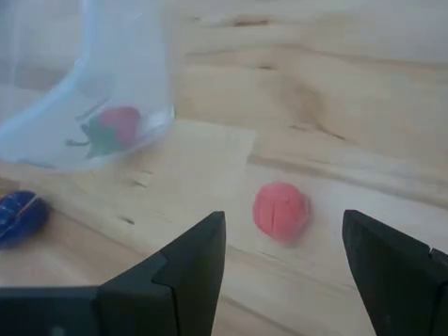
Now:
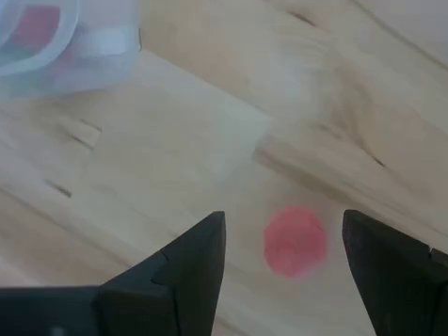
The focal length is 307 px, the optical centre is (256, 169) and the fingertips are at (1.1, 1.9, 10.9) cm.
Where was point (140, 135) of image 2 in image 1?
[176, 169]
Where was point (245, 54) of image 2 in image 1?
[236, 99]
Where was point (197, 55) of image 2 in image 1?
[207, 109]
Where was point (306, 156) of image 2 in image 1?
[284, 150]
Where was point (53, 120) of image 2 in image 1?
[123, 174]
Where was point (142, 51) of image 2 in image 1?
[175, 118]
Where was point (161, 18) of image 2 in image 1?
[185, 96]
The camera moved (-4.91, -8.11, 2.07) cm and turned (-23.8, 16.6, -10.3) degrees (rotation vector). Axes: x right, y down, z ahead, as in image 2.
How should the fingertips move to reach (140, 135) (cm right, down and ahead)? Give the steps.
Same point in image 1: (176, 169)
Lens distortion: small
With the camera's turn undone = (176, 169) rotated by (23.8, -16.6, 10.3) degrees = (68, -5)
Parallax in y = -5 - 135 = -140 px
Pixels from centre = -5 - 169 = -174 px
Depth = (focal length * move down - pixels from centre * move ahead) / parallax = (307 * (-8.11) - (-174) * 2.07) / (-140) = (-2489.77 - (-360.18)) / (-140) = -2129.59 / (-140) = 15.2 cm
Right of the camera = (x - centre x) * depth / focal length = (140 - 256) * 15.2 / 307 = -5.7 cm
Down from the camera = (y - centre y) * depth / focal length = (135 - 169) * 15.2 / 307 = -1.7 cm
From the fingertips = (right, down, depth) - fingertips = (-5.7, -1.7, 15.2) - (1.1, 1.9, 10.9) = (-6.8, -3.6, 4.3) cm
If I closed now, would that point be between the fingertips? no
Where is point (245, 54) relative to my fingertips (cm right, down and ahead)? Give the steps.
Same point in image 1: (236, 99)
Lens distortion: small
With the camera's turn undone = (236, 99) rotated by (23.8, -16.6, 10.3) degrees = (157, -84)
Parallax in y = -84 - 54 = -138 px
Pixels from centre = -84 - 169 = -253 px
Depth = (focal length * move down - pixels from centre * move ahead) / parallax = (307 * (-8.11) - (-253) * 2.07) / (-138) = (-2489.77 - (-523.71)) / (-138) = -1966.06 / (-138) = 14.2 cm
Right of the camera = (x - centre x) * depth / focal length = (245 - 256) * 14.2 / 307 = -0.5 cm
Down from the camera = (y - centre y) * depth / focal length = (54 - 169) * 14.2 / 307 = -5.3 cm
From the fingertips = (right, down, depth) - fingertips = (-0.5, -5.3, 14.2) - (1.1, 1.9, 10.9) = (-1.6, -7.2, 3.3) cm
If I closed now, would that point be between the fingertips? no
